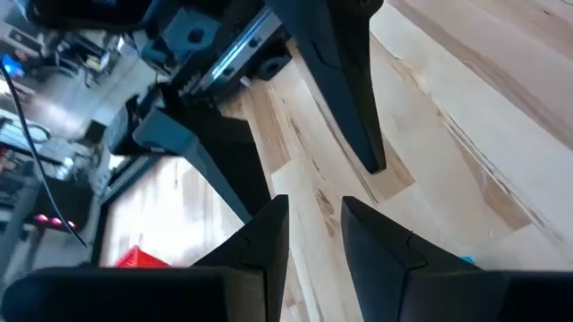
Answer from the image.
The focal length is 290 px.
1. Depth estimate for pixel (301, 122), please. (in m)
0.352 meters.
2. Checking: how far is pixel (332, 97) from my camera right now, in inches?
3.9 inches.
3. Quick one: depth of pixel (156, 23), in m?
0.127 meters.
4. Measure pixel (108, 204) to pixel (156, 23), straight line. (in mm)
607 millimeters.
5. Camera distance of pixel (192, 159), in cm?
13.8 centimeters.
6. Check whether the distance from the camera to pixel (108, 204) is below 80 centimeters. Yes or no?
Yes.
